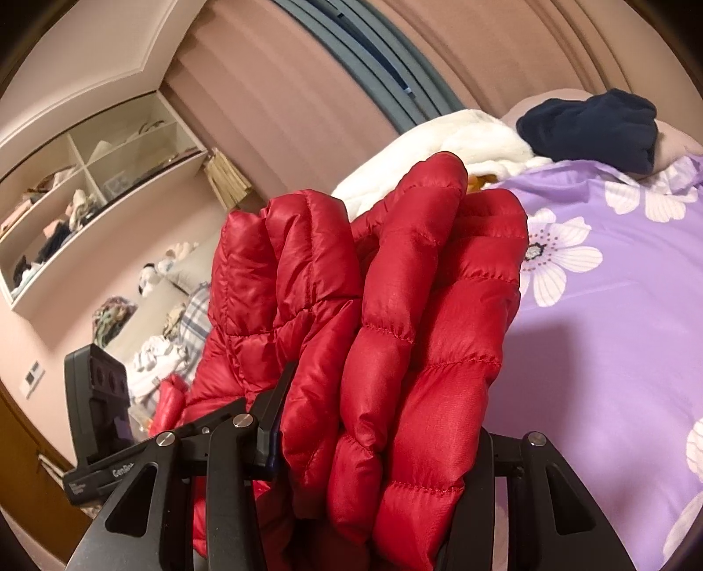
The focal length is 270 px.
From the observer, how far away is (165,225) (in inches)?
56.14

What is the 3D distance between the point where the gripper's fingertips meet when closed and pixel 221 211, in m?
1.928

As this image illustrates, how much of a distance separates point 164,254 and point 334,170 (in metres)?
1.160

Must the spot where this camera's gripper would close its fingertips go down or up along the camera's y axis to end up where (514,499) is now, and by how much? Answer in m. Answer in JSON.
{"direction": "down", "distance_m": 0.026}

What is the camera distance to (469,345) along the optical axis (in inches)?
2.86

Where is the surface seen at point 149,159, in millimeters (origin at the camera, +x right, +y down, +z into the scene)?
(-1341, -951, 1252)

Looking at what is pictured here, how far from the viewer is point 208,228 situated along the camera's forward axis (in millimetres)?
1596

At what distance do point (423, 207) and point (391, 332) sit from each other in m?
0.043

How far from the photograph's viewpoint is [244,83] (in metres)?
1.112

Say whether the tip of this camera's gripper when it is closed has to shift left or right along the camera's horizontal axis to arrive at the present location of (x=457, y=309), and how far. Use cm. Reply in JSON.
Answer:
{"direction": "right", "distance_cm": 3.2}

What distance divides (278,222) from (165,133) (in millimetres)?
2088

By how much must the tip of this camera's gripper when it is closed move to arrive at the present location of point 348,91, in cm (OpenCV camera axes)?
(-1.3, -104.6, 89.1)

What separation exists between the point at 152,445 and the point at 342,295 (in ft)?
0.287

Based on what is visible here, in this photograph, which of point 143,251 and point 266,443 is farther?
point 143,251

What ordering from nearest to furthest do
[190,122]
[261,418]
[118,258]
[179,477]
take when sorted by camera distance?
[179,477] < [261,418] < [118,258] < [190,122]

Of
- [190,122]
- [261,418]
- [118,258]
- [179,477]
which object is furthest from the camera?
[190,122]

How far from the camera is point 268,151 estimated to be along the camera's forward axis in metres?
1.422

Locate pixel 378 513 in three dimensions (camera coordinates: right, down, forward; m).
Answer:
(0.009, 0.068, 0.068)

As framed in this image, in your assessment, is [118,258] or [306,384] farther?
[118,258]

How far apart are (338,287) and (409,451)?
6.2 centimetres

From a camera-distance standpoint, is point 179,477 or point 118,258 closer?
point 179,477

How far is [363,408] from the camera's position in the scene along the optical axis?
72 millimetres

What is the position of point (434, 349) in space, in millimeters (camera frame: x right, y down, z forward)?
(26, 15, 80)

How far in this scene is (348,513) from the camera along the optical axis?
6.7 centimetres

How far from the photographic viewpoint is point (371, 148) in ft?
3.967

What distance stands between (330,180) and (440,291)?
1.515 metres

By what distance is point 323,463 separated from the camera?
76 millimetres
